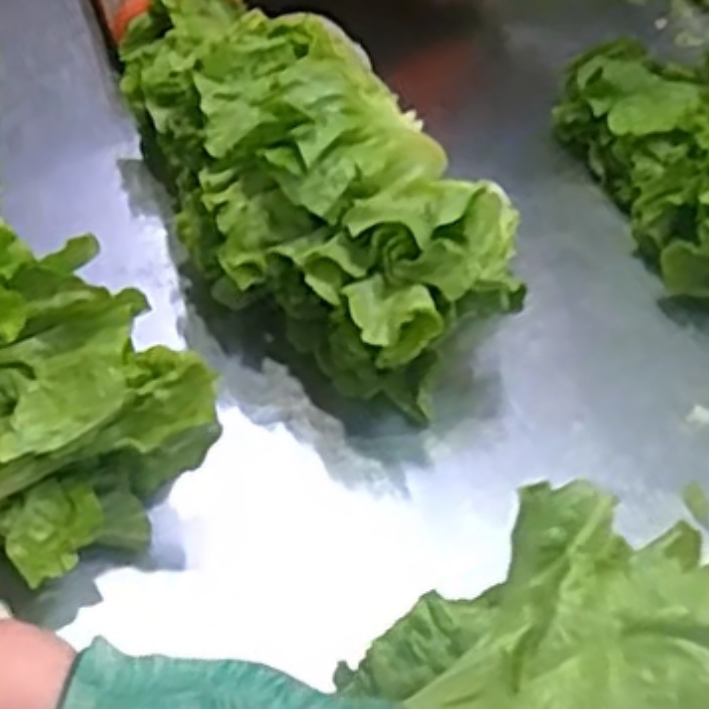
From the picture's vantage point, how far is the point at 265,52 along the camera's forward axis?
0.68 metres

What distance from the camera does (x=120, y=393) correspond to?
0.51 m

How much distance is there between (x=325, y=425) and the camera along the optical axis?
2.050 feet

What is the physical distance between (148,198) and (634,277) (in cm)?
30.5

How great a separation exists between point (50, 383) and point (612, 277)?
0.37 meters

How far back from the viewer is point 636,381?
0.68 m

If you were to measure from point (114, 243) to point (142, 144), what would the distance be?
71 mm

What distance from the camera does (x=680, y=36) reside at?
2.958ft

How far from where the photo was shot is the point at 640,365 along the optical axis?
68.6cm

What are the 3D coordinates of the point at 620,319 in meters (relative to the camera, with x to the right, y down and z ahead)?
(0.153, -0.023, 0.708)

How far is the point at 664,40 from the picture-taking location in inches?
35.50

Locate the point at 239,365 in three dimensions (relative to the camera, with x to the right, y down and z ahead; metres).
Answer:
(-0.066, 0.005, 0.640)

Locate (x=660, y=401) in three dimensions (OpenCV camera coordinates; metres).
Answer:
(0.166, 0.023, 0.674)

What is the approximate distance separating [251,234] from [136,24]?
0.24m

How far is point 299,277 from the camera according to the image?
0.61 metres

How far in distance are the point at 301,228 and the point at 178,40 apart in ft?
0.64

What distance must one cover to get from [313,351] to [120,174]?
8.06 inches

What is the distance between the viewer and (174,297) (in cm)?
69.3
